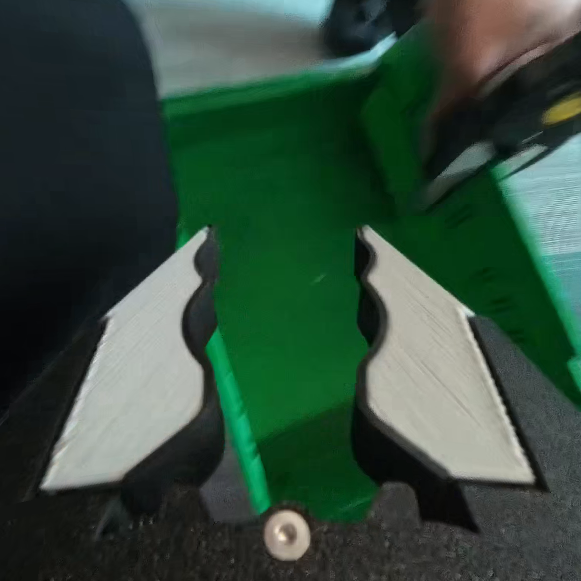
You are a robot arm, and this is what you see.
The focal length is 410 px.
Out of the point at [388, 296] and the point at [237, 239], the one further from the camera is the point at [237, 239].
The point at [283, 219] is at a depth of 32.6 centimetres.
Depth-wise, the point at [411, 231] exceeds the point at [25, 473] by 28.3 centimetres.
